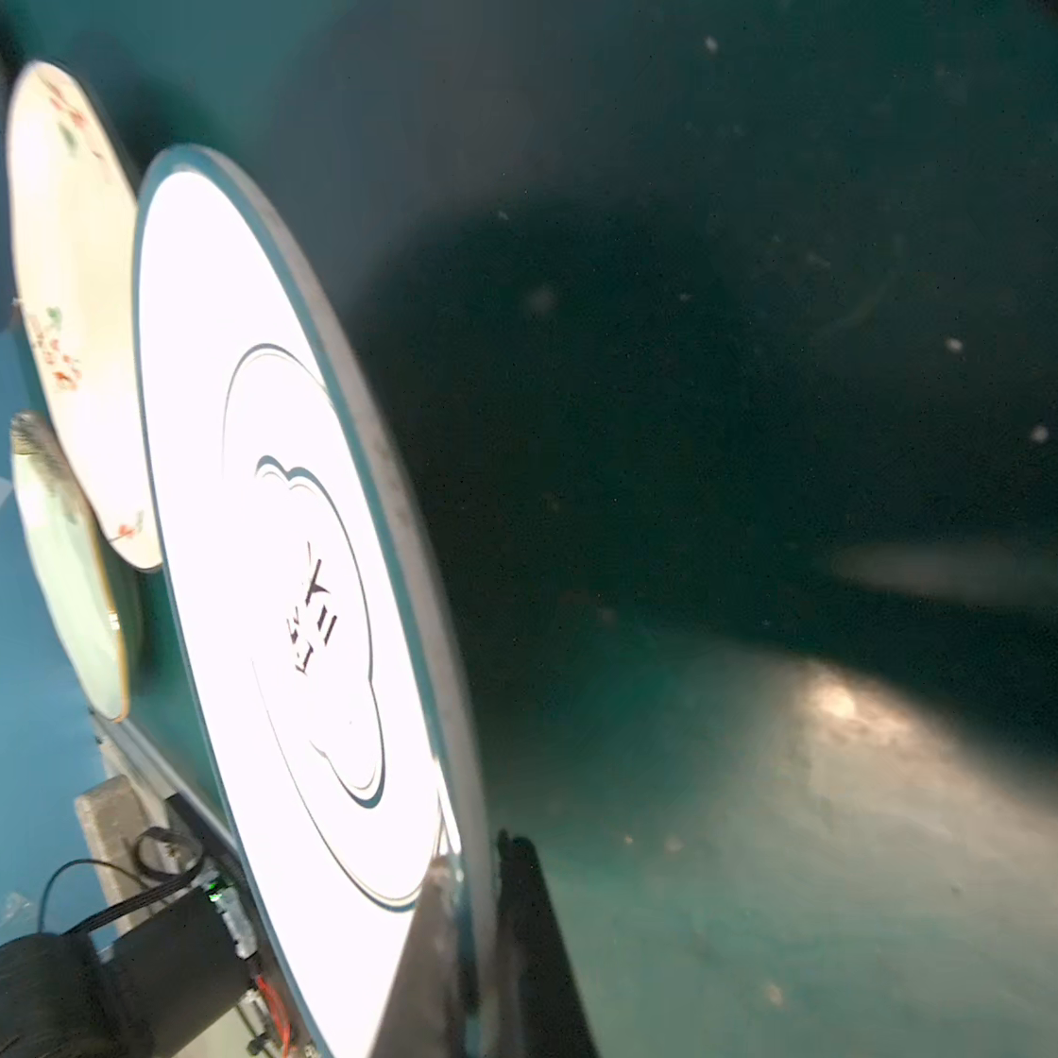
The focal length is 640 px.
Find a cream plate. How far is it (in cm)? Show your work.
Position in the image: (71, 195)
Opposite edges: (62, 71), (96, 514)
Apparent size = √((96 - 62)² + (514 - 71)²) = 444 px
Real size ≈ 19.1 cm
Depth = focal length × real size / apparent size = 640 × 19.1 / 444 = 27.5 cm
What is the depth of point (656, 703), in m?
0.133
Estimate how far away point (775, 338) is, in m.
0.101
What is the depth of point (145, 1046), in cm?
30.2
